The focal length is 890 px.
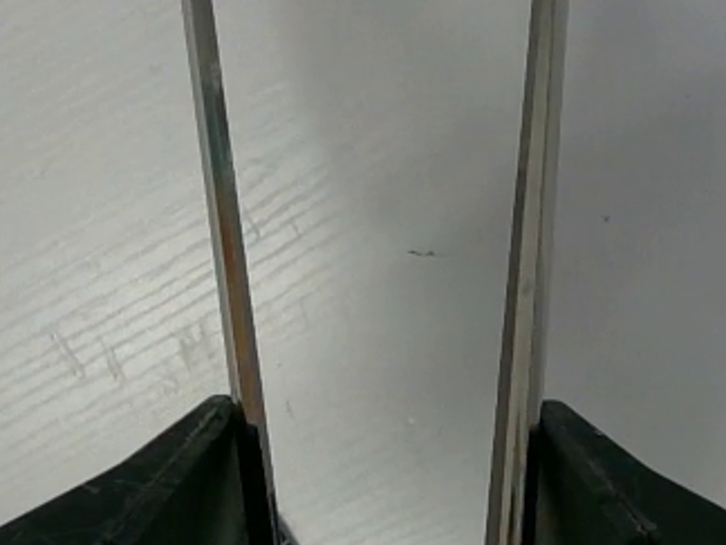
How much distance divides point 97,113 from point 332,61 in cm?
6.2

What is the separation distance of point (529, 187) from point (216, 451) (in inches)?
5.03

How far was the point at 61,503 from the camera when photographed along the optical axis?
97 mm

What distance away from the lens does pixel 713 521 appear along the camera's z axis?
0.089 meters

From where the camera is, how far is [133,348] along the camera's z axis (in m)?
0.236

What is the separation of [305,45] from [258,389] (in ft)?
0.293

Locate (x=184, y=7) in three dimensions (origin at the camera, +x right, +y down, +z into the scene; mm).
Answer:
(-45, -67, 225)

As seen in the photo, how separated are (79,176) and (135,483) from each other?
14.7 centimetres

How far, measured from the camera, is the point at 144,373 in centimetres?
23.6

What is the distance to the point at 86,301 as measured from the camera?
0.235m

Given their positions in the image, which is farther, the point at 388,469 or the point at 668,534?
the point at 388,469

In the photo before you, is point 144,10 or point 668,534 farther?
point 144,10

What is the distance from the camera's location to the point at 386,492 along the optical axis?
0.235 m

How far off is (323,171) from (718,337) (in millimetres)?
110

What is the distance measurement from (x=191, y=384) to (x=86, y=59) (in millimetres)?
88

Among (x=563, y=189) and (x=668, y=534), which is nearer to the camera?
(x=668, y=534)

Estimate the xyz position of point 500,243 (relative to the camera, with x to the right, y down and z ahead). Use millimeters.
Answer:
(35, -7, 226)

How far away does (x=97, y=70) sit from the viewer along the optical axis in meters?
0.228

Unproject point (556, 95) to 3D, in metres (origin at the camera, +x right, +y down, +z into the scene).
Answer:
(0.049, -0.044, 0.221)

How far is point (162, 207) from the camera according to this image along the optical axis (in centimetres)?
23.1

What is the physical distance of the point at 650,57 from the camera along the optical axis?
0.219m
